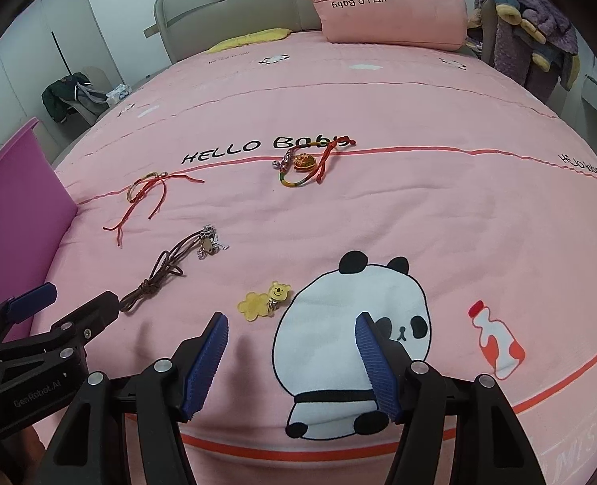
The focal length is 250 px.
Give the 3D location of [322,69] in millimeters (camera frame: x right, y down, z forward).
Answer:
(56, -391, 451)

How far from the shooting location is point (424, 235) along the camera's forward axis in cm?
15.9

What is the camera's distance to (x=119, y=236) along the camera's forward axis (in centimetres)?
20.4

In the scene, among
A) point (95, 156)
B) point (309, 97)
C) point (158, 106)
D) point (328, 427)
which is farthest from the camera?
point (158, 106)

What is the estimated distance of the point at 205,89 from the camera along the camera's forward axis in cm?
49.5

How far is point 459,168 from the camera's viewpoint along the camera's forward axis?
0.199 metres

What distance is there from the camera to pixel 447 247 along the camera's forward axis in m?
0.149

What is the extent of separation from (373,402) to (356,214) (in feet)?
0.422

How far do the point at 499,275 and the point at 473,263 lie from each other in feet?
0.076

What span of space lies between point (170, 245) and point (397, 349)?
180 mm

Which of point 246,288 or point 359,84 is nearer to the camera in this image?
point 246,288

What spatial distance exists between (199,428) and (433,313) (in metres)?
0.149

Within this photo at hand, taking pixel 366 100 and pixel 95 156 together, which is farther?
pixel 95 156

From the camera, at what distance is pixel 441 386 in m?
0.060

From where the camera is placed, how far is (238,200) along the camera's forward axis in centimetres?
20.7

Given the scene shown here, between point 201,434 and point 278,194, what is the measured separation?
184 millimetres

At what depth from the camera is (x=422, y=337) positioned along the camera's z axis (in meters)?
0.117

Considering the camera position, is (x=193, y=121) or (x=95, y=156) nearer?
(x=193, y=121)

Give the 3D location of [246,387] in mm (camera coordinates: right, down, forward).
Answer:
(-28, 77, 113)

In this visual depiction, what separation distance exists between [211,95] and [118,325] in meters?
0.498

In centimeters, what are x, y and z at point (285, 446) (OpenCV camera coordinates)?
(-0.6, 10.0, 9.0)

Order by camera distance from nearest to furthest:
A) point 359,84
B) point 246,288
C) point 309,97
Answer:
point 246,288 → point 309,97 → point 359,84

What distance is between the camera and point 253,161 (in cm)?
24.0
